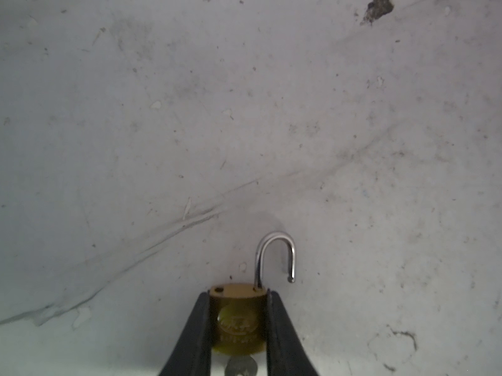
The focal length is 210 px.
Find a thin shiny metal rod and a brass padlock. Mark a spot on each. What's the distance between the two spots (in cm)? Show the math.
Thin shiny metal rod: at (275, 235), depth ≈ 10.3 cm
Brass padlock: at (237, 301), depth ≈ 8.5 cm
Difference across the image ≈ 2.8 cm
Depth difference = 10.3 - 8.5 = 1.8 cm
Distance = √(difference across the image² + depth difference²) = √(2.8² + 1.8²) = 3.3 cm
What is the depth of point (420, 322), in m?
0.105
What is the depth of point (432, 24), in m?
0.111
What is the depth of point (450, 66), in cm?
11.1
